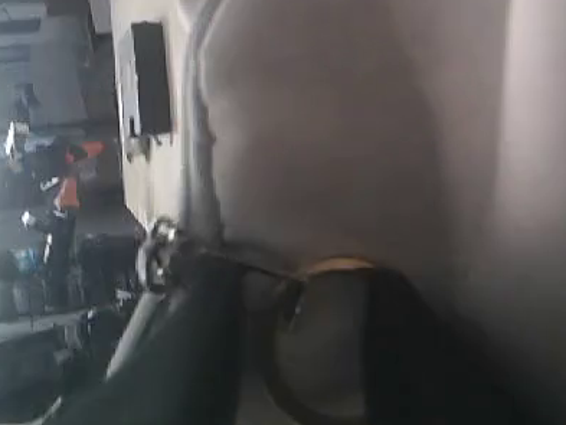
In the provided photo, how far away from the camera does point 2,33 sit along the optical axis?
3485mm

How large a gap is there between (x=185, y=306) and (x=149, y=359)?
1.5 centimetres

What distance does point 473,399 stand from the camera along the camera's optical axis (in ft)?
0.269

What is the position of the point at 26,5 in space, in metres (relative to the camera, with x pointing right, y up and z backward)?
(-1.197, 0.969, -3.287)

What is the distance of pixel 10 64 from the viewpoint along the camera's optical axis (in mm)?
3603

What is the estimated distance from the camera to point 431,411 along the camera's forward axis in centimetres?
8.0

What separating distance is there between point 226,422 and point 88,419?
0.036 metres

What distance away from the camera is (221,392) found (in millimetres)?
101

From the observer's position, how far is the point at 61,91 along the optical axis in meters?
3.589

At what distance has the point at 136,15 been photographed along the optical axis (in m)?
1.687

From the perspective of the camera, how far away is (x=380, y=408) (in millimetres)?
105

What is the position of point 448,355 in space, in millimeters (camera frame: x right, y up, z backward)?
(21, -18, -92)

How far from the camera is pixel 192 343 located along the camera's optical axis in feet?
0.303

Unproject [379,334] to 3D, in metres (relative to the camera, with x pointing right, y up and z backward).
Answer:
(0.014, -0.018, -0.105)
